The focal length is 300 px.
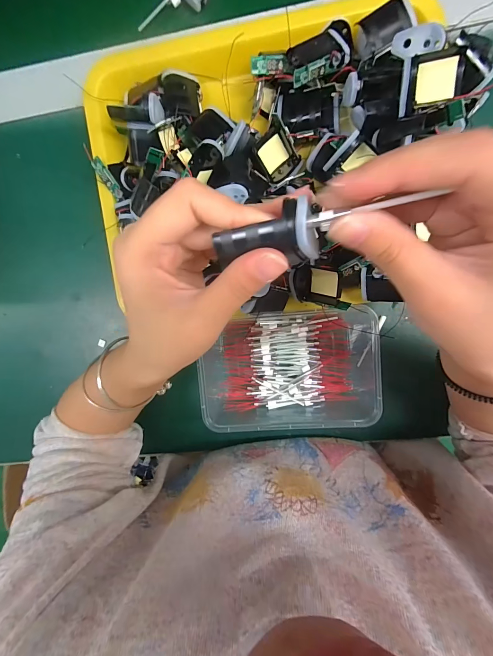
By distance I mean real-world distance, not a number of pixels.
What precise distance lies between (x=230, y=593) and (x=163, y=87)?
408mm

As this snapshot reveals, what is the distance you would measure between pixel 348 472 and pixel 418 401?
0.109 meters

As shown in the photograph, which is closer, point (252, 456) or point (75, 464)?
point (75, 464)

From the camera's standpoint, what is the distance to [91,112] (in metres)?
0.292

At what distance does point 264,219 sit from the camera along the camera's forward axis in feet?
0.393

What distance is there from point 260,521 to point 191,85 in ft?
1.292

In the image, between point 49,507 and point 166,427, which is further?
point 166,427

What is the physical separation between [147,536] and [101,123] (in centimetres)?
37.6

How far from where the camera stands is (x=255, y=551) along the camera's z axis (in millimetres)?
199

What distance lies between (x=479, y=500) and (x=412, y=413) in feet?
0.361

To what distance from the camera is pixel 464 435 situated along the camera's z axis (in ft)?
0.834

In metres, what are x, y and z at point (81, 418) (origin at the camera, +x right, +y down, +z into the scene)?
(-0.144, 0.078, 0.260)

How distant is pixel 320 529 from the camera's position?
0.660 ft

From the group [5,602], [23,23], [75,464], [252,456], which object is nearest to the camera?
[5,602]

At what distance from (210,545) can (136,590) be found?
5.0cm

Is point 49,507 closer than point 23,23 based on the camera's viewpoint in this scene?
Yes

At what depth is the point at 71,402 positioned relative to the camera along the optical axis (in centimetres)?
25.7

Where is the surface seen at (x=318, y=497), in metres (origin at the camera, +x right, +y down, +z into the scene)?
(0.053, 0.125, 0.221)

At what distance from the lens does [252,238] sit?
0.125m

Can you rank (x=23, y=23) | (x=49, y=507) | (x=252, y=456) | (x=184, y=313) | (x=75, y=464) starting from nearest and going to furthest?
(x=184, y=313) → (x=49, y=507) → (x=75, y=464) → (x=252, y=456) → (x=23, y=23)

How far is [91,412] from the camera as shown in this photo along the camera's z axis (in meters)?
0.260

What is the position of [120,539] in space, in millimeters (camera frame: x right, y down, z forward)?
(-93, 156, 221)

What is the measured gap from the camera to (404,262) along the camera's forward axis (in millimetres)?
113
